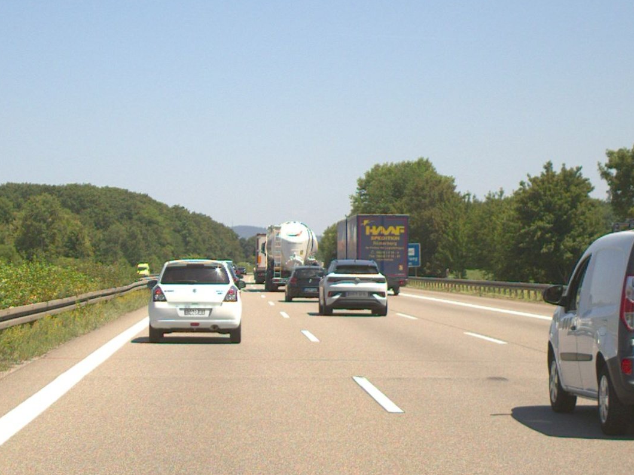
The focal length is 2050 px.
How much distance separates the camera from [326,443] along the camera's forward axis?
56.6ft

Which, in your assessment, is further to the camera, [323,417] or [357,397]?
[357,397]

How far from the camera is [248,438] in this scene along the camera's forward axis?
17.7 meters

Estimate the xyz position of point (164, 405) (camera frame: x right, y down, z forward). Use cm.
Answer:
(-159, 174, 2132)

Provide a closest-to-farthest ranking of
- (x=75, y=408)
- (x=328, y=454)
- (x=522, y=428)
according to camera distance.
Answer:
(x=328, y=454) < (x=522, y=428) < (x=75, y=408)

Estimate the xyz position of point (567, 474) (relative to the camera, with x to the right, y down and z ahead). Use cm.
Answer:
(181, 170, 1487)

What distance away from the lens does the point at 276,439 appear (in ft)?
57.6

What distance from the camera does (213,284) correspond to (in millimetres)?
35289

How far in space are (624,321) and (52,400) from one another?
700 centimetres

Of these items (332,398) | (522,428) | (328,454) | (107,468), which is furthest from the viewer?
(332,398)

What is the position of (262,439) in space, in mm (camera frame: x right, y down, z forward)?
(-467, 1718, 17511)

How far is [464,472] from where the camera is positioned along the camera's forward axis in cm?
1485

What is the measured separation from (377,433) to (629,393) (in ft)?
7.44

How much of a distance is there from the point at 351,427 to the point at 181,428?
1.57m

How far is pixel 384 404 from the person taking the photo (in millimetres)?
21947

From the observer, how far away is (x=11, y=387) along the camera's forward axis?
2416cm

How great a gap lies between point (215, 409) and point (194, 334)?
14.9 metres

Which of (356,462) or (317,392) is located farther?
(317,392)

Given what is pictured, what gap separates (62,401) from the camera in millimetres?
21818

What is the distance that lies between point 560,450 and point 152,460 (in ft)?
11.2

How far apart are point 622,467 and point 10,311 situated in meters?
16.1

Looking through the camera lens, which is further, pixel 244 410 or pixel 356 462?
pixel 244 410

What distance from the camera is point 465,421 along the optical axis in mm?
19744
